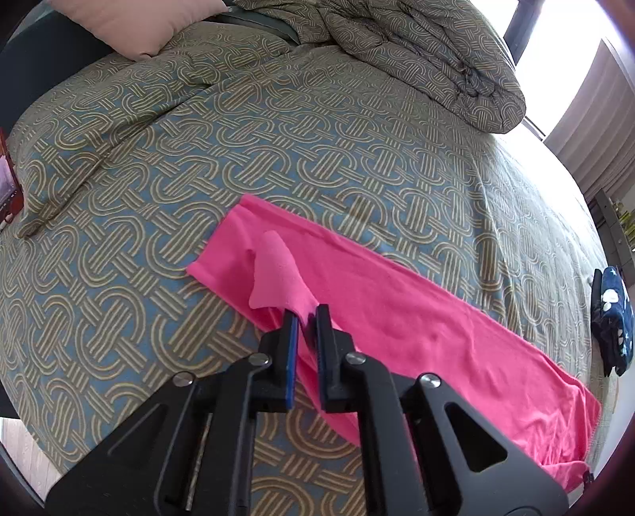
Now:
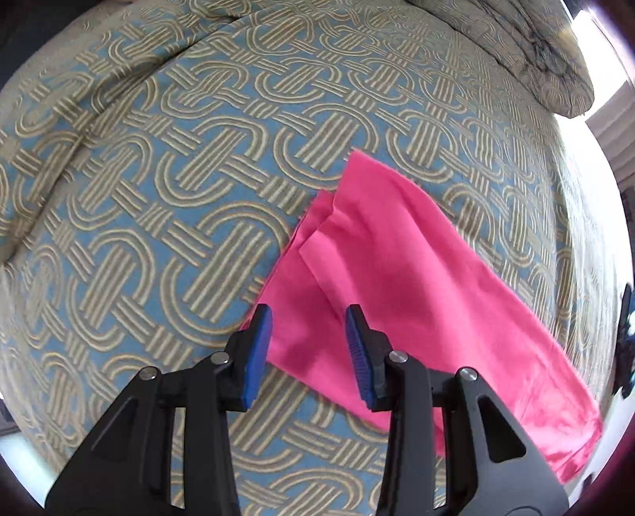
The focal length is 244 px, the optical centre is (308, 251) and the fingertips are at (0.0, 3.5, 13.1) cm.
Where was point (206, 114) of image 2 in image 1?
[184, 153]
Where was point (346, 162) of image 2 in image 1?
[266, 180]
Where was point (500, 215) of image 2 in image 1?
[394, 207]
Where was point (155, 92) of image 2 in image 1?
[152, 137]
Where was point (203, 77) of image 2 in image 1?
[184, 129]
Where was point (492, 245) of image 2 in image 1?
[384, 227]
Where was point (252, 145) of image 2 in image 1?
[209, 171]
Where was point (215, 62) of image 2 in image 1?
[192, 120]
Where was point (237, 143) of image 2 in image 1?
[200, 171]
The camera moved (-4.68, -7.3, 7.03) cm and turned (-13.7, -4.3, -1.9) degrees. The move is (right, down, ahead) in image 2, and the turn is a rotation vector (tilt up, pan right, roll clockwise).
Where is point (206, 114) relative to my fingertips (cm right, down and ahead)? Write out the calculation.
Match in image 1: (184, 153)
Lens distortion: large, but it mostly cancels out here
With the camera's turn undone = (184, 153) rotated by (13.7, 4.3, 1.9) degrees = (196, 77)
Disparity in y = 77 - 114 = -37 px
Pixels from centre = 77 - 251 = -174 px
Depth = (focal length * move down - pixels from centre * move ahead) / disparity = (244 * (-7.3) - (-174) * 7.03) / (-37) = (-1781.2 - (-1223.22)) / (-37) = -557.98 / (-37) = 15.1 cm
Right of the camera ≈ -7.6 cm
Down from the camera ≈ -10.3 cm
From the fingertips = (right, down, depth) - fingertips = (-7.6, -10.3, 15.1) - (0.0, 3.5, 13.1) = (-7.6, -13.8, 2.0) cm
Is that point where the fingertips would close? no
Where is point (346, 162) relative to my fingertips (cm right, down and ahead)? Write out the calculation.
Match in image 1: (266, 180)
Lens distortion: too large to triangulate
Estimated depth ≈ 14.7 cm
Right of the camera ≈ 2.4 cm
Down from the camera ≈ -5.6 cm
From the fingertips = (right, down, depth) - fingertips = (2.4, -5.6, 14.7) - (0.0, 3.5, 13.1) = (2.4, -9.1, 1.6) cm
Is that point where the fingertips would close? no
